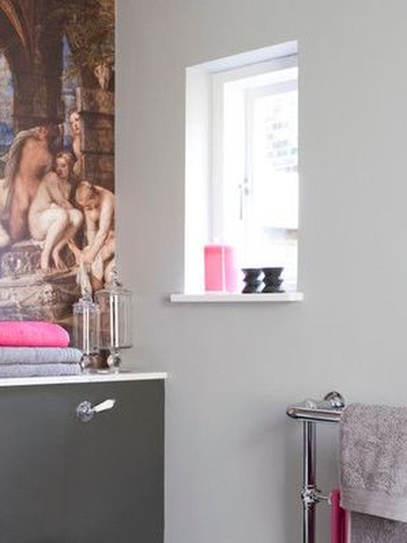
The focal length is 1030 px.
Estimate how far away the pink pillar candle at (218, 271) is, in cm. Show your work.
Edges: (220, 244), (220, 293)
Real size ≈ 15.4 cm
Apparent size = 293 − 244 = 49 px
Depth = focal length × real size ÷ apparent size = 1030 × 15.4 ÷ 49 = 323.7 cm
